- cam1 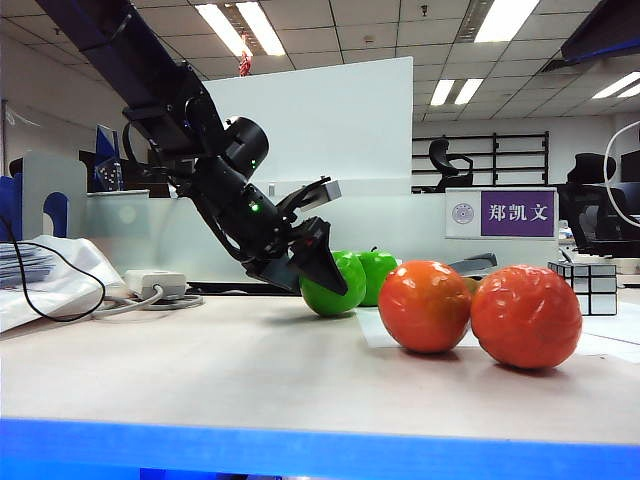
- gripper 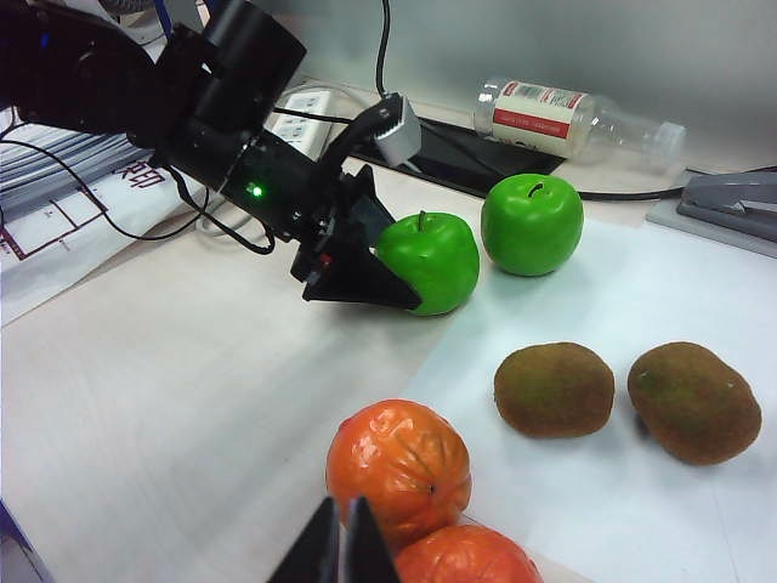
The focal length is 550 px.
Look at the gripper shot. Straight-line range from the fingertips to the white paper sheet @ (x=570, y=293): fifteen inches.
